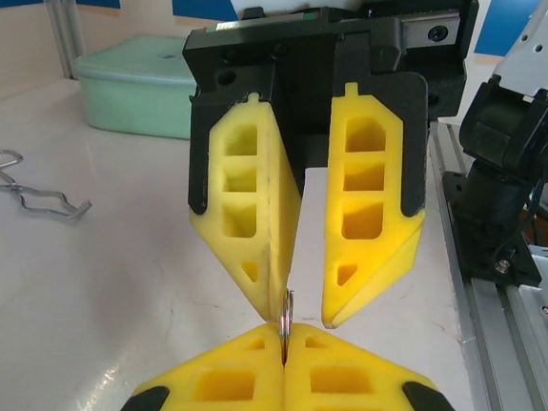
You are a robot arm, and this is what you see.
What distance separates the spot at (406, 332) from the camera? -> It's about 29.1 cm away.
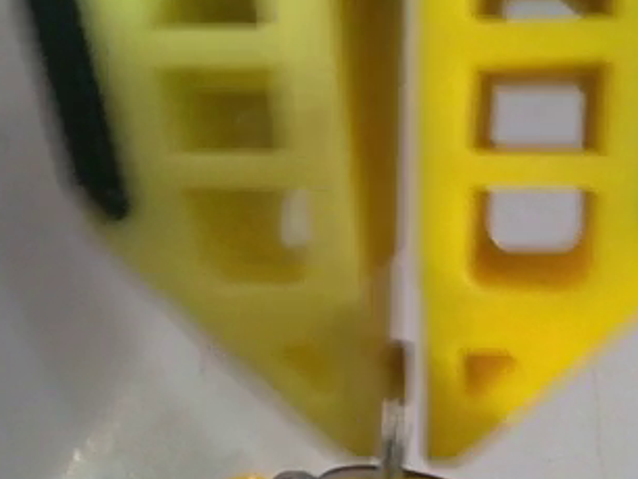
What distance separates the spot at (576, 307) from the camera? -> It's about 6.9 cm away.
